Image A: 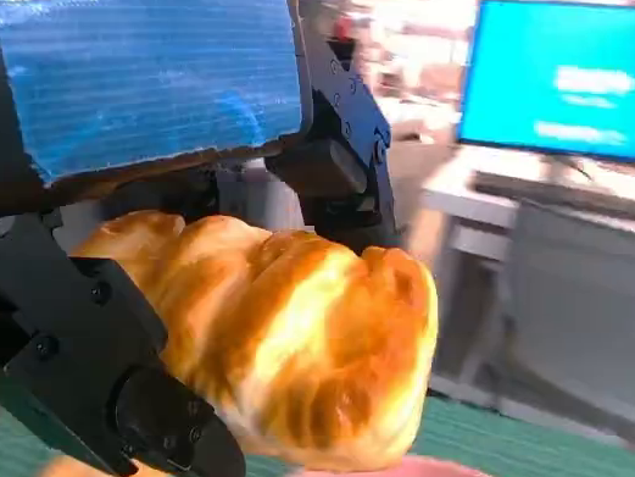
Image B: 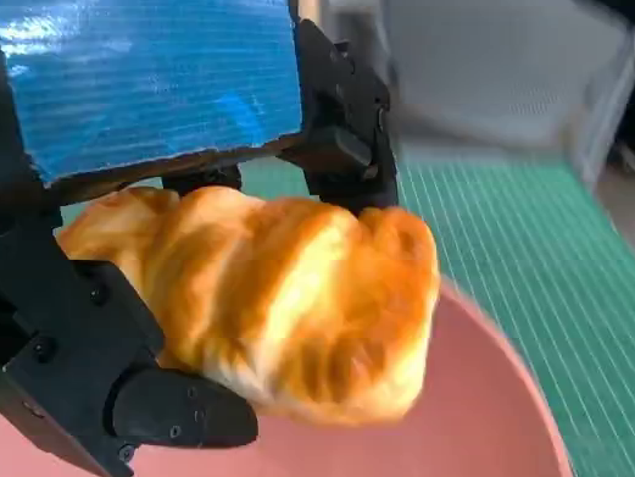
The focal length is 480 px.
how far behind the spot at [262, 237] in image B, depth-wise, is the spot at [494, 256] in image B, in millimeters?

248 mm

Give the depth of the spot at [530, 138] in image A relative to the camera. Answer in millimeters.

1213 mm

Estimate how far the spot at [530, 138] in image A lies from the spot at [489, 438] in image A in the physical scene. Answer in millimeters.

969 mm

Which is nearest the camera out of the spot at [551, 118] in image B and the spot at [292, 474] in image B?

The spot at [292, 474] in image B

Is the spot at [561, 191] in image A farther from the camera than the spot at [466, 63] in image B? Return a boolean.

True

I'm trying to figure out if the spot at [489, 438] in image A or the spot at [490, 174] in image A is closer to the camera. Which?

The spot at [489, 438] in image A

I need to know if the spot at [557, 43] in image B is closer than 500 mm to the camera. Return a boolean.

False

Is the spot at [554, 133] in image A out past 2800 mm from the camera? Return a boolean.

False

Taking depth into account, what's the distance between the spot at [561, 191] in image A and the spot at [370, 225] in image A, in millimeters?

1163 mm

